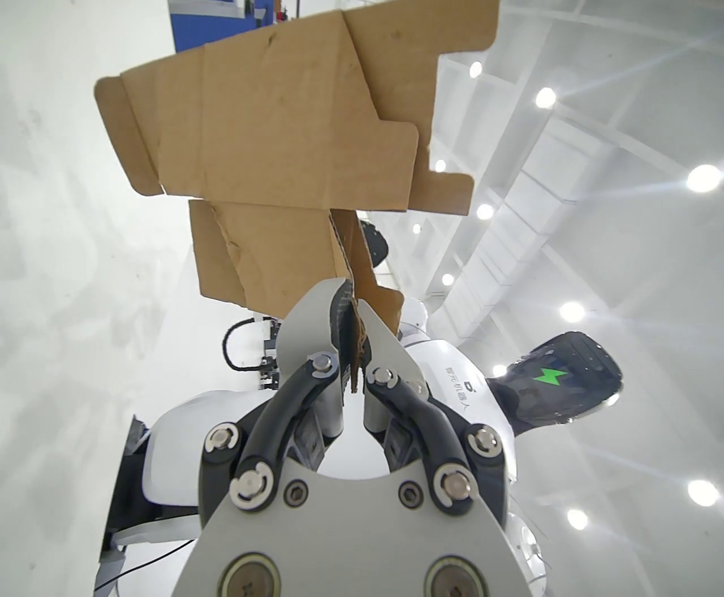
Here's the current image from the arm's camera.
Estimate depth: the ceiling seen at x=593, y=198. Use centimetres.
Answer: Maybe 370 centimetres.
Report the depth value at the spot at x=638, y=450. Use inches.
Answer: Maybe 123 inches.
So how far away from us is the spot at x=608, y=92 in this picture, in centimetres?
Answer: It's roughly 341 centimetres from the lens.
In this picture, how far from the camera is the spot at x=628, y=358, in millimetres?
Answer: About 3350 millimetres.
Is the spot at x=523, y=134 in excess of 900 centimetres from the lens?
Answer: No.
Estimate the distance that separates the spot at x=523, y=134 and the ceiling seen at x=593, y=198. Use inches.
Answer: About 69 inches apart.
